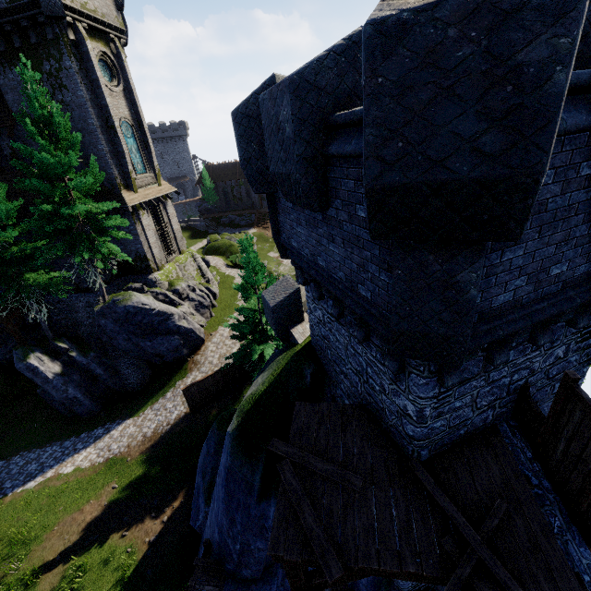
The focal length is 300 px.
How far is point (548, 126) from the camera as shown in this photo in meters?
2.09

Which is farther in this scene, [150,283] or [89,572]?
[150,283]

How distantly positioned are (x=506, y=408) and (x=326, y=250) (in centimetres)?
485

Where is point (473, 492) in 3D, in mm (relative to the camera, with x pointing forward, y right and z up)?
(4980, 2996, -3323)

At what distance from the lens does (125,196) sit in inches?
858

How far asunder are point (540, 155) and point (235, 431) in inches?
340

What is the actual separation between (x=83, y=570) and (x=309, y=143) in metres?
20.5

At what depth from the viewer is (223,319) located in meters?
27.1

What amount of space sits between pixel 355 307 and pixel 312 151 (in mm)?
2544

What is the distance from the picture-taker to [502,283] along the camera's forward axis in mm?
3496

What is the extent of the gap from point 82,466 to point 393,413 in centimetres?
2205

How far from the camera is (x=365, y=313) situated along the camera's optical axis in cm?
484

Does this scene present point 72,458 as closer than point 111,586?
No

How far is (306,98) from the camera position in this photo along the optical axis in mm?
4027

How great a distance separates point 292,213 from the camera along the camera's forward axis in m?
6.55

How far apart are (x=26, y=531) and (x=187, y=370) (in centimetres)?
1158

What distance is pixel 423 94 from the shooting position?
228cm

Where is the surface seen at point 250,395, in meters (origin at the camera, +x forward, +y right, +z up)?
(9.05, -1.37, -3.07)

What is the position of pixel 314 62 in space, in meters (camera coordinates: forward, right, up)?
(3.89, 0.25, 3.07)

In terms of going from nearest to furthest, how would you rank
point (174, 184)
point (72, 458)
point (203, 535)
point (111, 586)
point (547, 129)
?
point (547, 129)
point (203, 535)
point (111, 586)
point (72, 458)
point (174, 184)

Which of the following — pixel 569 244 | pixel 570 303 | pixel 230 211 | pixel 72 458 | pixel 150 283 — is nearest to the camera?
pixel 569 244

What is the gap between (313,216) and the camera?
549 cm

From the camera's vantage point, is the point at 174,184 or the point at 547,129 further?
the point at 174,184
